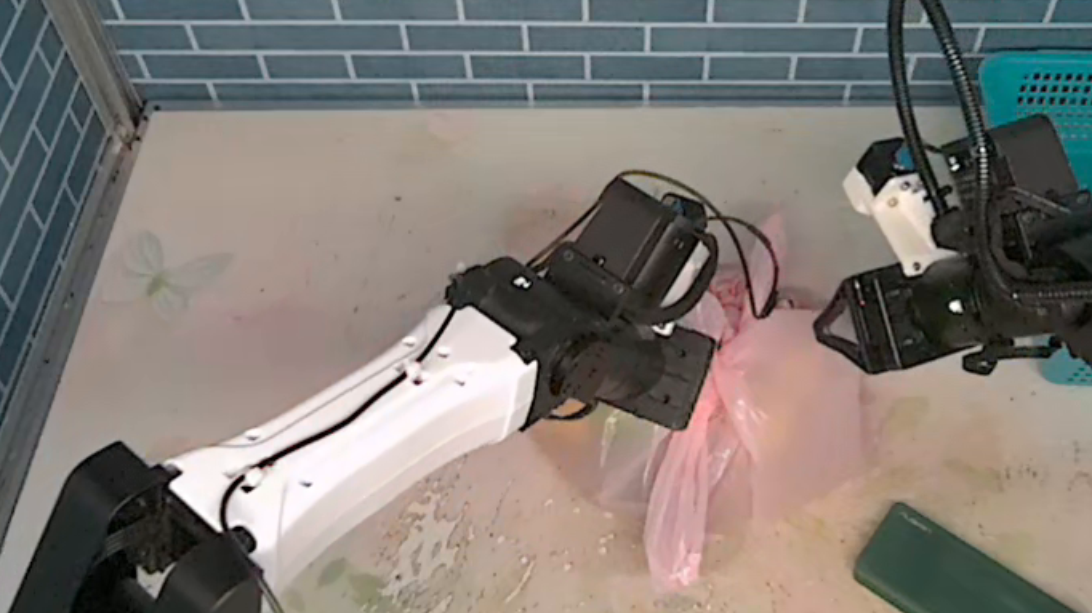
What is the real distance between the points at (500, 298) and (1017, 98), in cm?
72.6
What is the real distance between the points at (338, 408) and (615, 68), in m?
0.768
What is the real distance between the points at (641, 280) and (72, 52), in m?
0.791
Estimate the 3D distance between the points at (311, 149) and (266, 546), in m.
0.802
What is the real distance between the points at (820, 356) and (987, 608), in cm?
25.4
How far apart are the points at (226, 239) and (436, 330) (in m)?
0.634
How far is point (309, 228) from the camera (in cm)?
114.8
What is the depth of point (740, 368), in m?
0.904
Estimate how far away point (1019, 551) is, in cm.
92.6
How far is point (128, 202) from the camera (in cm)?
117.5
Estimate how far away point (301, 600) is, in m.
0.904
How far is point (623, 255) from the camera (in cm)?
66.7
